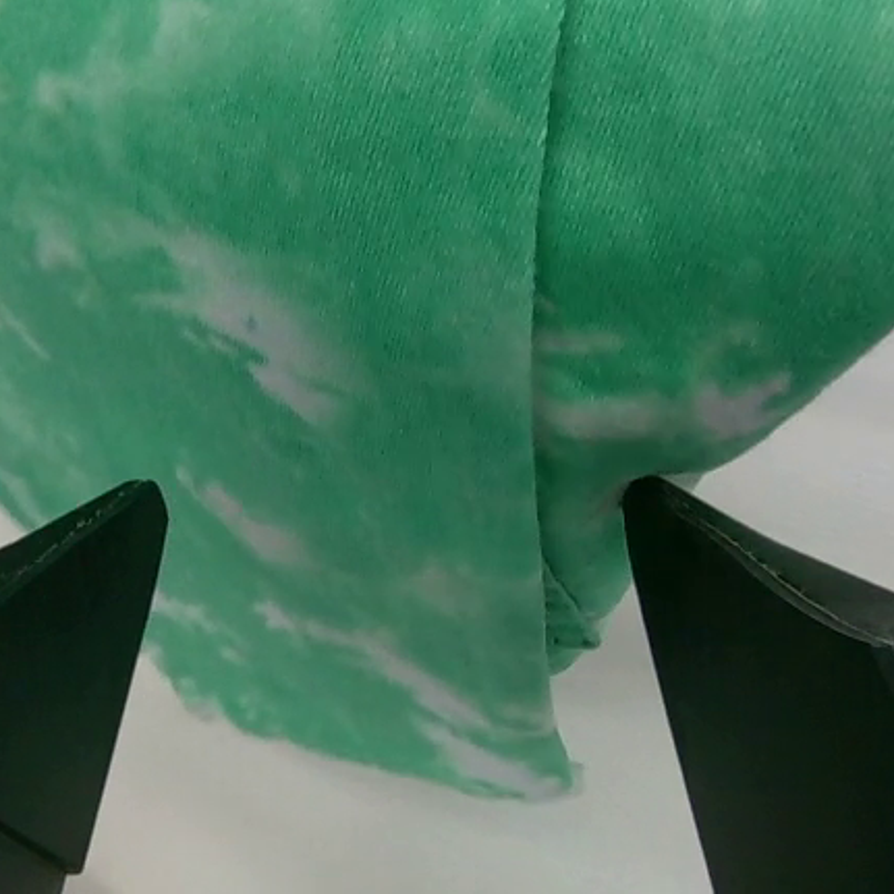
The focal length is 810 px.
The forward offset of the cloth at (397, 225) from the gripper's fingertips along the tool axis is 0.5 cm.
